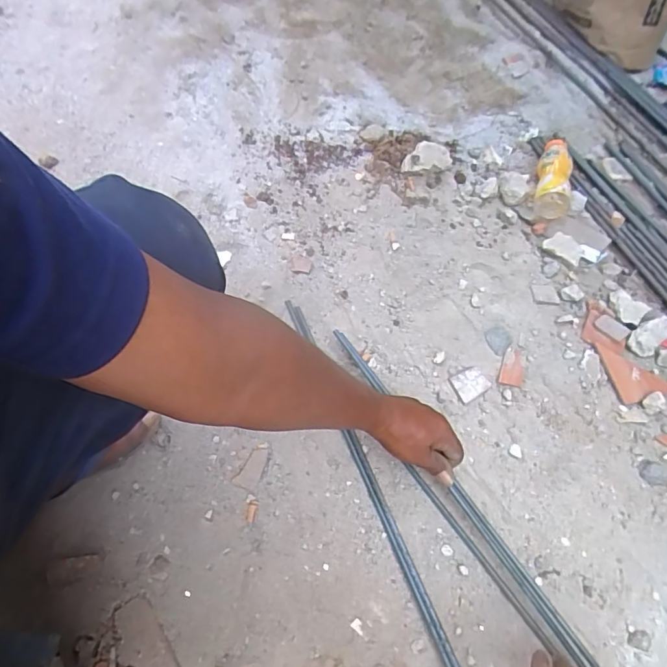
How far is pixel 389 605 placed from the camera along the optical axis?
56.9 cm

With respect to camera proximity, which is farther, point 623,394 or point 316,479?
point 623,394

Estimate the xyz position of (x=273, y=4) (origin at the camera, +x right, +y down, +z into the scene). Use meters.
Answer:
(-0.135, -0.741, 1.074)

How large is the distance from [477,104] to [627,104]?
30.3 cm

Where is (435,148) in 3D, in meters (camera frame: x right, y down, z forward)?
(0.185, -0.335, 0.866)

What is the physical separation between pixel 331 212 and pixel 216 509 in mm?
498

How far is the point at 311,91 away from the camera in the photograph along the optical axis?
930 millimetres

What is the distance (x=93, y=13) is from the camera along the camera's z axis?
1.013 metres

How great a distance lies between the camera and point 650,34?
0.978 metres

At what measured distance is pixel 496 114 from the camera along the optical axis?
3.180 ft

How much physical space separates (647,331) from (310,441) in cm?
56.4

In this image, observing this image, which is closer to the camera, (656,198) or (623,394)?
(623,394)

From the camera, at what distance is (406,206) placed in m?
0.824

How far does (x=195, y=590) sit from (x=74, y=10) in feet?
3.786

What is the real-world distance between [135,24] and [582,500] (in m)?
1.209

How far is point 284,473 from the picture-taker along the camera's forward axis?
0.636 meters

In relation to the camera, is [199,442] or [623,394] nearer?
[199,442]

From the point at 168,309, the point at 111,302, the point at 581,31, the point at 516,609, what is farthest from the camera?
the point at 581,31

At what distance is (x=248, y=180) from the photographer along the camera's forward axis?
2.743 feet

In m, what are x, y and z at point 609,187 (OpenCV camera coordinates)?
(0.518, -0.273, 0.894)

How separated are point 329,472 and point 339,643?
194 mm

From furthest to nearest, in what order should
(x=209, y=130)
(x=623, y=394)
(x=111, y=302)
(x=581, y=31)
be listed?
(x=581, y=31) > (x=209, y=130) > (x=623, y=394) > (x=111, y=302)

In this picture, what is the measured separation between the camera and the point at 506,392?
699 millimetres
